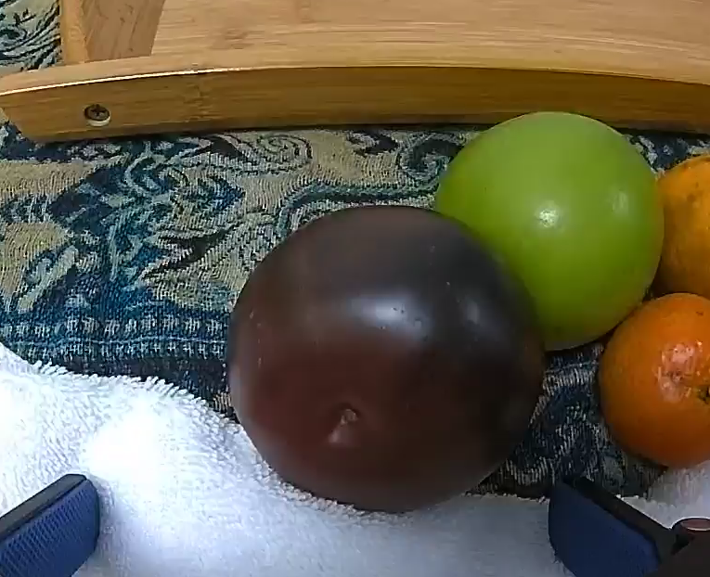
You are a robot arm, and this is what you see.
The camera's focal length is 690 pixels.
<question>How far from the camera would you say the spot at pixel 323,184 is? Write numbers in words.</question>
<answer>Twenty centimetres</answer>
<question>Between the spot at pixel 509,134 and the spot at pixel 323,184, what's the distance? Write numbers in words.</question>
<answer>Six centimetres</answer>
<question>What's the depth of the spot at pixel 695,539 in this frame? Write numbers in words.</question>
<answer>Nine centimetres</answer>
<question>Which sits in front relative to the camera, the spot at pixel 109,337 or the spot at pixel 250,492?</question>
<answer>The spot at pixel 250,492</answer>
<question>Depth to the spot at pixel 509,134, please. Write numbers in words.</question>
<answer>Fifteen centimetres</answer>
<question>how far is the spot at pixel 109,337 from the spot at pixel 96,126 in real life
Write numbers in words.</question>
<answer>Seven centimetres</answer>
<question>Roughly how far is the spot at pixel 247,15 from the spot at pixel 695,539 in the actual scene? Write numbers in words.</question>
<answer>Twenty-two centimetres</answer>
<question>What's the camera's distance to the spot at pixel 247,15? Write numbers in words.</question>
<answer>Twenty-four centimetres</answer>
